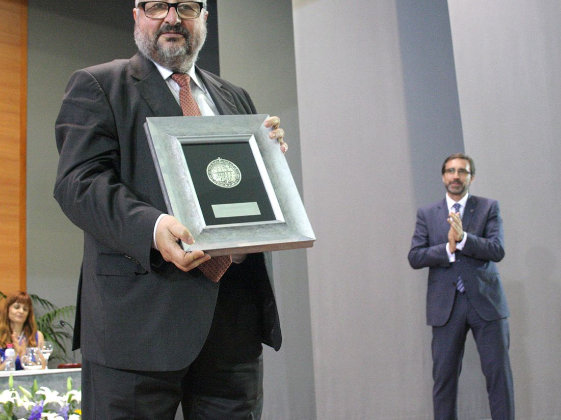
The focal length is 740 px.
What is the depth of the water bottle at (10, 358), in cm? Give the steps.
Opposite edges: (10, 343), (9, 371)
Real size ≈ 13.1 cm
Size in pixels = √((10 - 9)² + (371 - 343)²) = 28 px
Distance from the camera = focal length × real size / size in pixels = 740 × 13.1 / 28 = 346.2 cm
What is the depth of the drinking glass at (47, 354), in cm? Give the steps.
Opposite edges: (52, 342), (44, 364)
Real size ≈ 11.4 cm
Size in pixels = √((52 - 44)² + (364 - 342)²) = 23 px
Distance from the camera = focal length × real size / size in pixels = 740 × 11.4 / 23 = 366.8 cm
